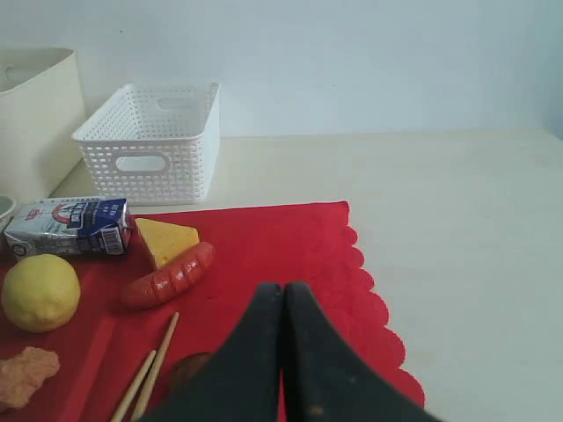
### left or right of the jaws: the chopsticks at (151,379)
Left.

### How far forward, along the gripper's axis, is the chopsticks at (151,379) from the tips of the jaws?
Approximately 14.5 cm.

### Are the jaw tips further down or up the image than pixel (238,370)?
Up.

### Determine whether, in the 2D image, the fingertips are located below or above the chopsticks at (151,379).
Above.

